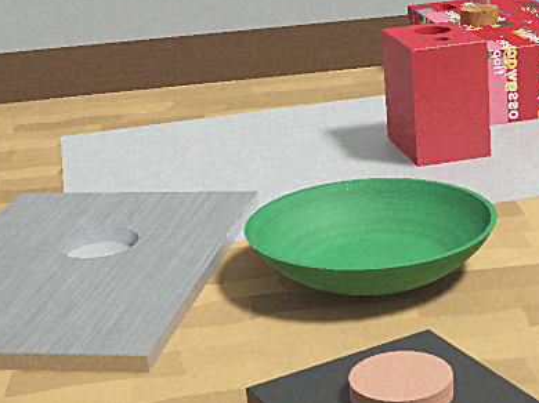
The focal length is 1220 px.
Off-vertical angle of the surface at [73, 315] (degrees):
90
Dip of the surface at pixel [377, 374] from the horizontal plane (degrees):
0
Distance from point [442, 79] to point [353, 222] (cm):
14.0
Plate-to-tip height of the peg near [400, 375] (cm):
0.8
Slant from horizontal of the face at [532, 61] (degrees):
90
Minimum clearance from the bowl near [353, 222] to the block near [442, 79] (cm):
9.8
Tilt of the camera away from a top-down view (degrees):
70
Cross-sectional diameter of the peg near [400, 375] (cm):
3.9
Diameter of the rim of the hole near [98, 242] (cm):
4.2
